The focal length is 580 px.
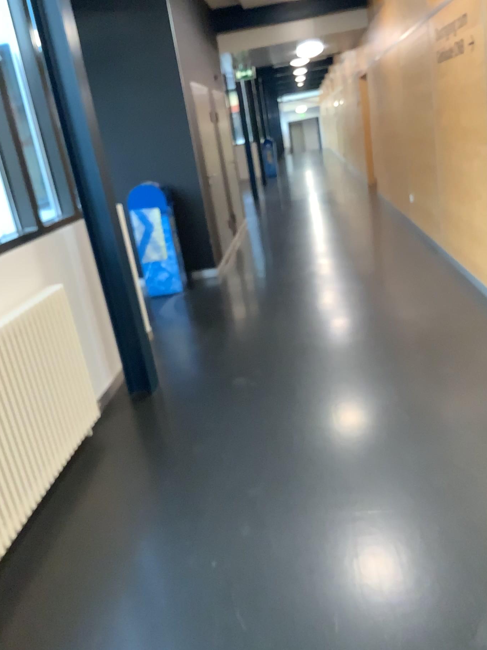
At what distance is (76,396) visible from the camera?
2.87 meters

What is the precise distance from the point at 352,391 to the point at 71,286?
1660mm

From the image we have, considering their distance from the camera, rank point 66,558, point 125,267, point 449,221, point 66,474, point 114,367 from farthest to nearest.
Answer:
point 449,221 → point 114,367 → point 125,267 → point 66,474 → point 66,558

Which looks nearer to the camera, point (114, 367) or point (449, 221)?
point (114, 367)

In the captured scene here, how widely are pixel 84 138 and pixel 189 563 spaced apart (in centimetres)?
221

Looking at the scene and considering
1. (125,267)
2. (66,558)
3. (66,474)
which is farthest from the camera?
(125,267)

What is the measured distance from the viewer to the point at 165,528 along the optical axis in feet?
7.47

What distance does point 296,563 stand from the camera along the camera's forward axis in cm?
198

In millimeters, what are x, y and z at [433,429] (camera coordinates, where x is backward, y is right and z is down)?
(-2634, 866, 473)

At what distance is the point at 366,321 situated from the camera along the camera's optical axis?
4.15 m

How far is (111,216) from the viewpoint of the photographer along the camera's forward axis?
3319 millimetres

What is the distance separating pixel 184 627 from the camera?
5.91 ft

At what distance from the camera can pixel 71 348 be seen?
289cm

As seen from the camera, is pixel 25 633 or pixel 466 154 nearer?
pixel 25 633

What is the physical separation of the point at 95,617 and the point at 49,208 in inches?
92.0

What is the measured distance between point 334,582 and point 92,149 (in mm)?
2447

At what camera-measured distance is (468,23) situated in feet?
12.6

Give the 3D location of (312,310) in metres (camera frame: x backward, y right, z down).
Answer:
(-4.57, 0.55, -0.11)

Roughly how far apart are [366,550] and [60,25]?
2.91 metres

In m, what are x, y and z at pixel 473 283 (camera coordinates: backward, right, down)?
(-4.50, 1.79, -0.32)

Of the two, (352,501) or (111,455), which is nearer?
(352,501)

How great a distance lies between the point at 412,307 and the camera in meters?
4.27

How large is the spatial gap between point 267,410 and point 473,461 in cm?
111
